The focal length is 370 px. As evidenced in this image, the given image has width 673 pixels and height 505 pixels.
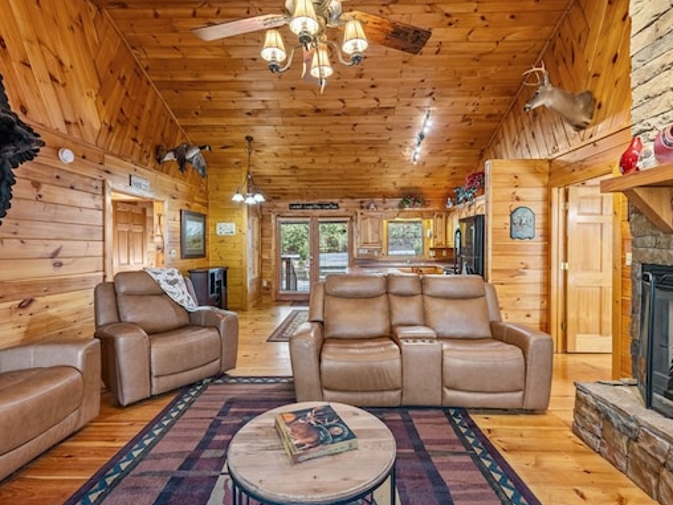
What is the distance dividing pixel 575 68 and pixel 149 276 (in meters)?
4.70

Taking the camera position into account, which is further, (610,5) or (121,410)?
(610,5)

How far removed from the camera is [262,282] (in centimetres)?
837

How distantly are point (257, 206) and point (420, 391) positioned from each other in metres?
6.13

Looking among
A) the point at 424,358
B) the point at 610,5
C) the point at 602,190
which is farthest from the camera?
the point at 610,5

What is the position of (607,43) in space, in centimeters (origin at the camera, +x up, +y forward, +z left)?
(186, 332, -241)

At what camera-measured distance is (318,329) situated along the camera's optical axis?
3.01 meters

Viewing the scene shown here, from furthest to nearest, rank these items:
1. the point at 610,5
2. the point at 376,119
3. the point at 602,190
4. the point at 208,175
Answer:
the point at 208,175 > the point at 376,119 > the point at 610,5 > the point at 602,190

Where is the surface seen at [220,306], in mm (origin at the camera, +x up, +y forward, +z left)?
(-938, 6435, 1994)

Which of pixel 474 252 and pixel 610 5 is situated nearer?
pixel 610 5

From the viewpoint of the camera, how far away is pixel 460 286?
332 centimetres

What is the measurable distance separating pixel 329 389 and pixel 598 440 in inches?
66.5

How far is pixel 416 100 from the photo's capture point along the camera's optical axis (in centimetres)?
503

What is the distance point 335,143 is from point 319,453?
5243 mm

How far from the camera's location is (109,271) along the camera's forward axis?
4113 mm

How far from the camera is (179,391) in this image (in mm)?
3099

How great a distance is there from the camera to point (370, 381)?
2.67 meters

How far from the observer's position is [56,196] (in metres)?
3.42

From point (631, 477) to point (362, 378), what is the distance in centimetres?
156

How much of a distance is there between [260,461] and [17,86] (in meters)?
3.46

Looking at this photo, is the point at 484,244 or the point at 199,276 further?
the point at 199,276

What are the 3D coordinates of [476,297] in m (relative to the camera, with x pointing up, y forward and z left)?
(-0.40, 3.29, -1.23)

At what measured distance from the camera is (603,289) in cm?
420
